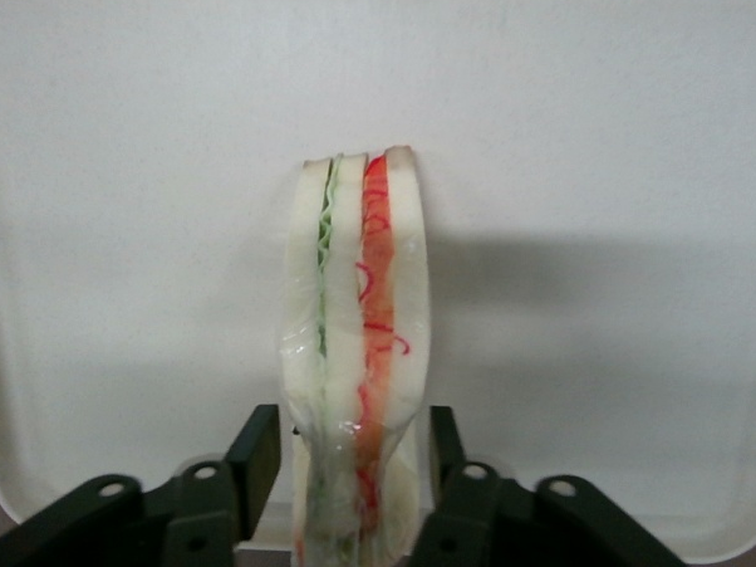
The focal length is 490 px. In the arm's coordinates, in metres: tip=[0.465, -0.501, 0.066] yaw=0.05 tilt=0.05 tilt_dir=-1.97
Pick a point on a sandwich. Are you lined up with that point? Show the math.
Sandwich: at (359, 279)
Spot straight below the gripper: (356, 427)
Error right in the image ≈ 0.003 m
Error up in the image ≈ 0.051 m
Image right, in the arm's axes = (cos(yaw), sin(yaw)) = (cos(0.05), sin(0.05)) = (0.999, 0.050)
Image up, in the arm's axes = (-sin(yaw), cos(yaw)) = (-0.050, 0.999)
Move = error right × image right + error up × image up = 0.003 × (0.999, 0.050) + 0.051 × (-0.050, 0.999) = (0.000, 0.051) m
New position = tip + move = (0.465, -0.501) + (0.000, 0.051) = (0.465, -0.450) m
Distance to move = √(0.000² + 0.051²) = 0.051 m
Lined up (within 0.02 m)? 0.051 ≥ 0.02, so no
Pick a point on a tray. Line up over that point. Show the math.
Tray: at (614, 115)
Spot straight below the gripper: (356, 427)
Error right in the image ≈ 0.103 m
Error up in the image ≈ 0.106 m
Image right, in the arm's axes = (cos(yaw), sin(yaw)) = (cos(0.05), sin(0.05)) = (0.999, 0.050)
Image up, in the arm's axes = (-sin(yaw), cos(yaw)) = (-0.050, 0.999)
Move = error right × image right + error up × image up = 0.103 × (0.999, 0.050) + 0.106 × (-0.050, 0.999) = (0.098, 0.111) m
New position = tip + move = (0.465, -0.501) + (0.098, 0.111) = (0.563, -0.390) m
Distance to move = √(0.098² + 0.111²) = 0.148 m
Lined up already (within 0.02 m)? 0.148 ≥ 0.02, so no
